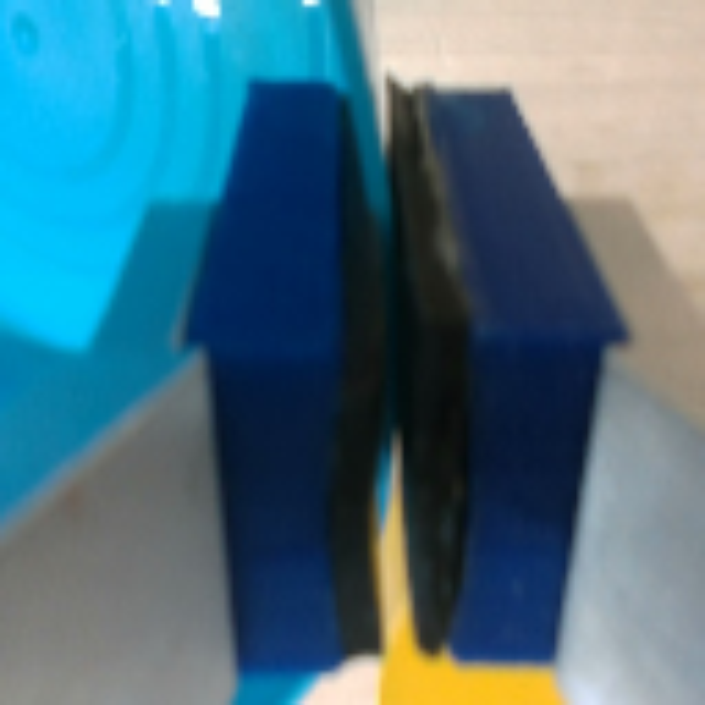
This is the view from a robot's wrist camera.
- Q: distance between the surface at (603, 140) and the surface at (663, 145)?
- Approx. 1.8 cm
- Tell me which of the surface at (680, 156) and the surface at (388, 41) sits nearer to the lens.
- The surface at (388, 41)
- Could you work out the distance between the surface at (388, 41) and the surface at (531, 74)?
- Approx. 4.0 cm
